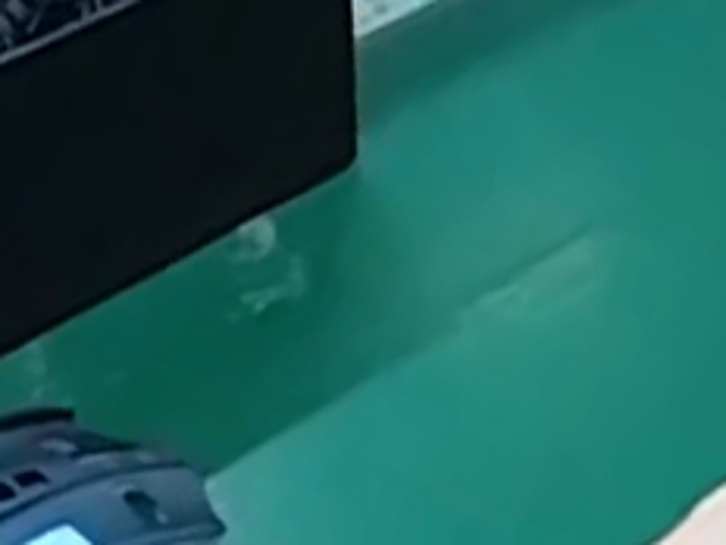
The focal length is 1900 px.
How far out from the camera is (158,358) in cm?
50.4

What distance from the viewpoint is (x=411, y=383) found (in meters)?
0.51

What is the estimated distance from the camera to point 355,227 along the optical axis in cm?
55.5

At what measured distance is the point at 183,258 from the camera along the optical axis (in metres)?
0.55

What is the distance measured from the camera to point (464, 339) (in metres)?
0.53

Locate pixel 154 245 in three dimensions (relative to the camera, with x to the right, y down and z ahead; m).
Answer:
(-0.060, -0.008, 0.542)

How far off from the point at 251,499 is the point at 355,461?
3.6cm

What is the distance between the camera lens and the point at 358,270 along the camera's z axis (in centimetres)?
54.2

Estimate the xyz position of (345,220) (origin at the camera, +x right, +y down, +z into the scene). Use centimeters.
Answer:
(-0.5, -1.5, 55.6)

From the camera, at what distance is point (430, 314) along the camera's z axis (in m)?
0.53

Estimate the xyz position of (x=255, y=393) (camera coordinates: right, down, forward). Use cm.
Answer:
(-2.8, 3.2, 49.9)

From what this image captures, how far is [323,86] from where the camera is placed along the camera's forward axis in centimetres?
55.6

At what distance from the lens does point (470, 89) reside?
1.950ft
